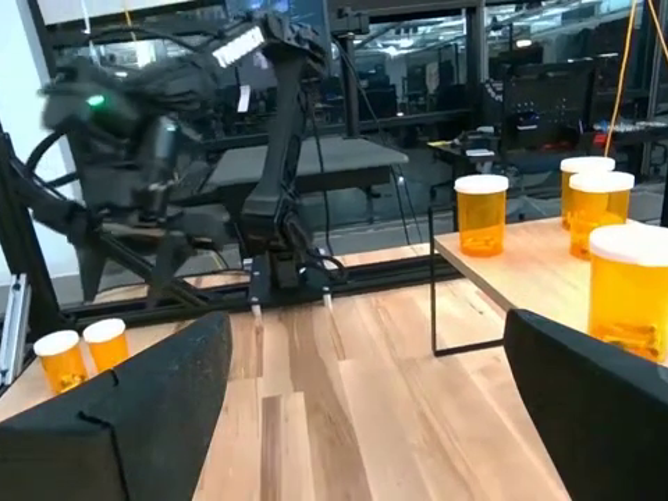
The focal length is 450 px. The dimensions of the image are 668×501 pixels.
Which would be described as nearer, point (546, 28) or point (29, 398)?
point (29, 398)

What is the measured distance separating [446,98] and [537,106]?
135.6cm

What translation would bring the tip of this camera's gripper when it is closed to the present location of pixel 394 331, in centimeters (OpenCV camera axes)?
(6.8, 8.6, 46.9)

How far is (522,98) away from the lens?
2218 millimetres

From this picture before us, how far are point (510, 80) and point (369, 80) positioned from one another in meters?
1.465

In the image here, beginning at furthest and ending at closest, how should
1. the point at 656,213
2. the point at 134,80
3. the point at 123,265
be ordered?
the point at 656,213, the point at 123,265, the point at 134,80

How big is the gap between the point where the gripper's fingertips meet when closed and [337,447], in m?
0.334

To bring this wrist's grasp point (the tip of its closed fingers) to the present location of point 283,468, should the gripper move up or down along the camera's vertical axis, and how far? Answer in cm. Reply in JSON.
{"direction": "down", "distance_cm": 16.9}

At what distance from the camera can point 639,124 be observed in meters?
2.444

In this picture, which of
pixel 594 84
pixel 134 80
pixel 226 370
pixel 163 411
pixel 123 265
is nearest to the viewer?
pixel 163 411

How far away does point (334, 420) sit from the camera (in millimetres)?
435

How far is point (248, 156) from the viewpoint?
1339mm

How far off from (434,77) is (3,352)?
11.293 ft

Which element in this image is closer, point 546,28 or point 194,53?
point 194,53

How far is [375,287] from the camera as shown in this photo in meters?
0.700

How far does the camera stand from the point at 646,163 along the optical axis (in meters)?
3.489

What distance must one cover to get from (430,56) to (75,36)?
2672 millimetres

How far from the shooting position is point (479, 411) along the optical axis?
0.425 m

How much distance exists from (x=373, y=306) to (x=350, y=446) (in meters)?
0.268

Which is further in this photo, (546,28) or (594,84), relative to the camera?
(546,28)

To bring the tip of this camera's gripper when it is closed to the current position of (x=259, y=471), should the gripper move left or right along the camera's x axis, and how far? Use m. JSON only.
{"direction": "left", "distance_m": 0.074}

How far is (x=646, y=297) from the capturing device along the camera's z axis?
0.225 m

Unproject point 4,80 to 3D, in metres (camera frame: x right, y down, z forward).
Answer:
(-2.235, -1.157, 3.009)

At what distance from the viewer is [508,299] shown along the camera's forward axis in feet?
1.060

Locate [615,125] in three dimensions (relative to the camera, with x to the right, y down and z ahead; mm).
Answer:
(1541, -681, 2445)

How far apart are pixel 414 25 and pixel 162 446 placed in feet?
12.381

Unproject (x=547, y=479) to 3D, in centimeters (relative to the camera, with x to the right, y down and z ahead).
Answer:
(16.4, 17.6, 34.3)
